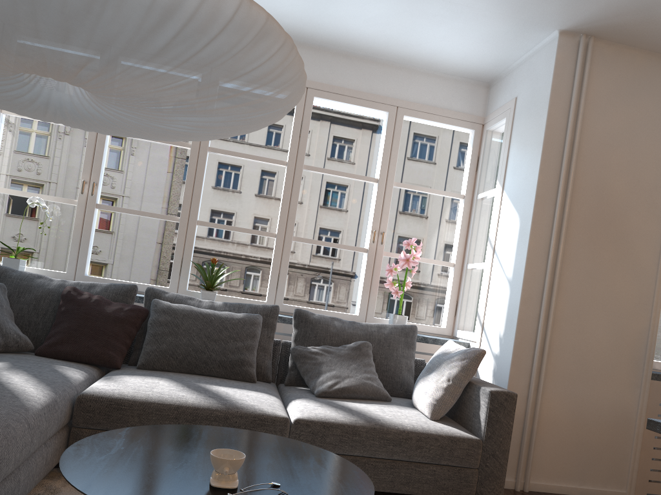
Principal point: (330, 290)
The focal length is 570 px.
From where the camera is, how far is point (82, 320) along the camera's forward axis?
3.14 meters

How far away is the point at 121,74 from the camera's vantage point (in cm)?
143

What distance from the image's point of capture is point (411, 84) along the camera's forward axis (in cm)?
430

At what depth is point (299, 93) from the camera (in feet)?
5.79

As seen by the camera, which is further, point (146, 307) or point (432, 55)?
point (432, 55)

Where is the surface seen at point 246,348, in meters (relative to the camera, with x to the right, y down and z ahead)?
(-0.48, 0.33, 3.28)

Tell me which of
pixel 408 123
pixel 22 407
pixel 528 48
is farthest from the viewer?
pixel 408 123

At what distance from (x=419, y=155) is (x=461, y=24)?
5234 cm

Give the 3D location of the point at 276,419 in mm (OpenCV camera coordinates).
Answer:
(-249, 598, 2632)

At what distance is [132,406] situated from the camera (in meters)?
2.52

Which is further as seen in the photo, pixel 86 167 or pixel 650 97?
pixel 86 167

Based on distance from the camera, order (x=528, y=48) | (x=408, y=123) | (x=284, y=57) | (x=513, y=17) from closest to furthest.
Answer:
(x=284, y=57) < (x=513, y=17) < (x=528, y=48) < (x=408, y=123)

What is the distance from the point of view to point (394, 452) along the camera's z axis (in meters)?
2.72

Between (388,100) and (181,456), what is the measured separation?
3.36 metres

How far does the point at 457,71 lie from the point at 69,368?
3.33 metres

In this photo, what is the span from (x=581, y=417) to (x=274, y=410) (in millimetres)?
1997

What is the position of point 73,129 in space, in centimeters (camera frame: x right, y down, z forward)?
(-2569, -1609, 5715)

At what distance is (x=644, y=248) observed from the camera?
3576mm

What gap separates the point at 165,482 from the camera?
4.58 feet

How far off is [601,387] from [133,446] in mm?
2941

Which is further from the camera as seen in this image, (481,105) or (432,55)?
(481,105)

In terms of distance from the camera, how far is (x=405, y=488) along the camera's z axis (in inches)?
108

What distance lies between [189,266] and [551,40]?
2.79 metres
